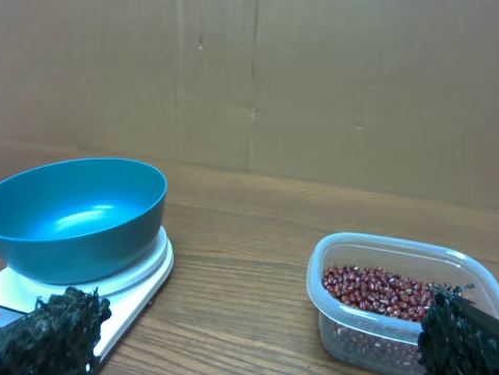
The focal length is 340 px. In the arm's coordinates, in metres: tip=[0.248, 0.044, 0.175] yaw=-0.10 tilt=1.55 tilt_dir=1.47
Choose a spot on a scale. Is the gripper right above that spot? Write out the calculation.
Scale: at (1, 300)
Spot straight below the gripper: below the picture
Offset right in the picture ~ -0.229 m
Offset up in the picture ~ 0.154 m
Picture right, in the arm's axes = (cos(yaw), sin(yaw)) = (cos(-0.10), sin(-0.10)) = (0.995, -0.100)
Picture up, in the arm's axes = (-sin(yaw), cos(yaw)) = (0.100, 0.995)
Move = offset right * picture right + offset up * picture up = -0.229 * (0.995, -0.100) + 0.154 * (0.100, 0.995) = (-0.212, 0.176) m
Target = tip + move = (0.248, 0.044) + (-0.212, 0.176) = (0.036, 0.220) m
Length of the move = sqrt((-0.212)**2 + 0.176**2) = 0.276 m
Lined up (within 0.02 m)? 0.276 >= 0.02, so no
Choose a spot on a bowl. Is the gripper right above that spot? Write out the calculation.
Bowl: at (66, 219)
Spot straight below the gripper: below the picture
Offset right in the picture ~ -0.221 m
Offset up in the picture ~ 0.256 m
Picture right, in the arm's axes = (cos(yaw), sin(yaw)) = (cos(-0.10), sin(-0.10)) = (0.995, -0.100)
Picture up, in the arm's axes = (-sin(yaw), cos(yaw)) = (0.100, 0.995)
Move = offset right * picture right + offset up * picture up = -0.221 * (0.995, -0.100) + 0.256 * (0.100, 0.995) = (-0.194, 0.277) m
Target = tip + move = (0.248, 0.044) + (-0.194, 0.277) = (0.054, 0.321) m
Length of the move = sqrt((-0.194)**2 + 0.277**2) = 0.338 m
Lined up (within 0.02 m)? 0.338 >= 0.02, so no
